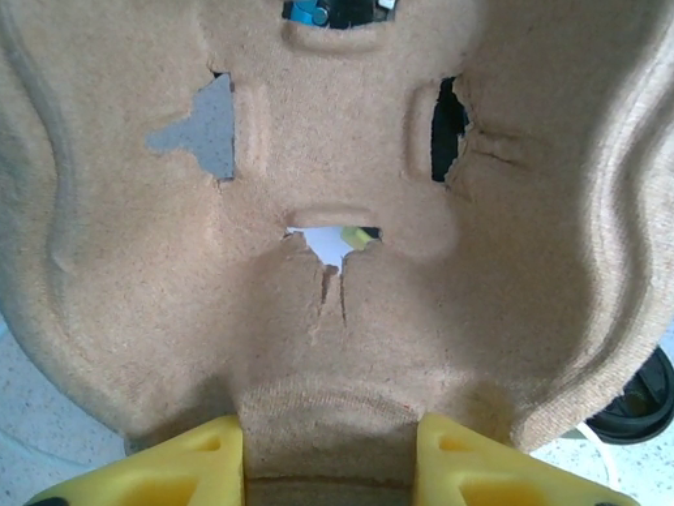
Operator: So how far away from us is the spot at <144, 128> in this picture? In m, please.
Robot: 0.084 m.
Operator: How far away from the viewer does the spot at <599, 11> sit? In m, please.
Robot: 0.073 m.
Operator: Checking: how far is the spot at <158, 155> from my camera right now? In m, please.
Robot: 0.088 m.
